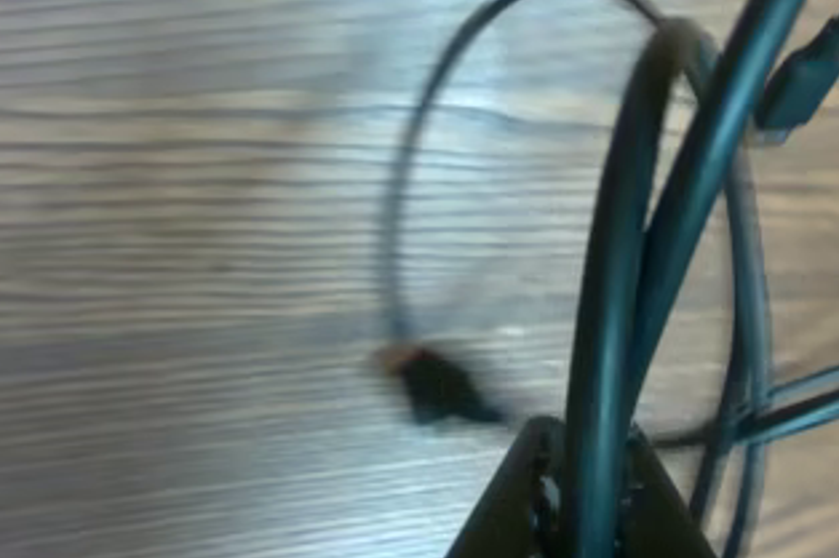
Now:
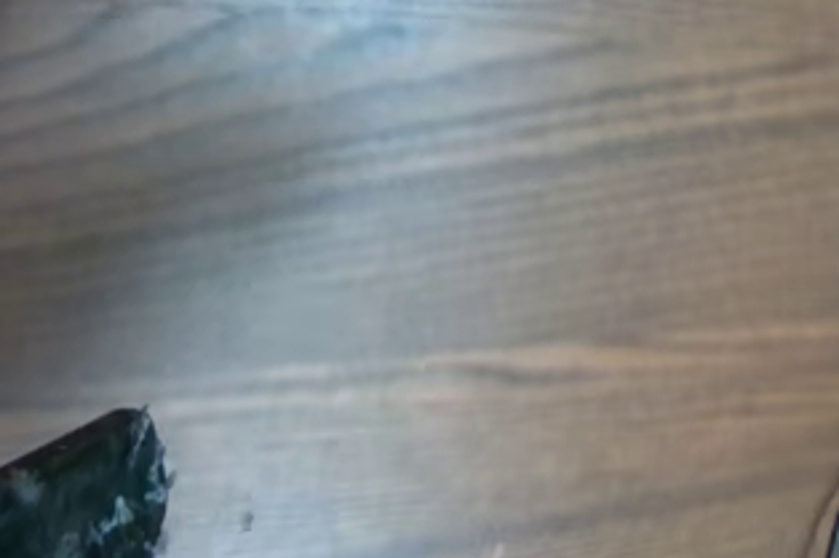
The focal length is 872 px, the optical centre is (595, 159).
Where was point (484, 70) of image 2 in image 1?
out of view
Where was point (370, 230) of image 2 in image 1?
out of view
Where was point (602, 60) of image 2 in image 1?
out of view
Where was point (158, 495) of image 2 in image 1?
on the gripper
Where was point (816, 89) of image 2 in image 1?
out of view
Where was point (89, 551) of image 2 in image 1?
on the gripper
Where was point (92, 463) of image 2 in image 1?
on the gripper
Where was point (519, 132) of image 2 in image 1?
out of view
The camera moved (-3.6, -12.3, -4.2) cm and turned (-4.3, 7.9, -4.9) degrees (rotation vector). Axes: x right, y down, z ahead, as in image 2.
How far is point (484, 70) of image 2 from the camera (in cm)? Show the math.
Match in image 1: out of view, so can't triangulate
Depth by eye ≈ 31.4 cm
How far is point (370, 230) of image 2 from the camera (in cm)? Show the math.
Match in image 1: out of view, so can't triangulate
Depth by eye ≈ 30.3 cm
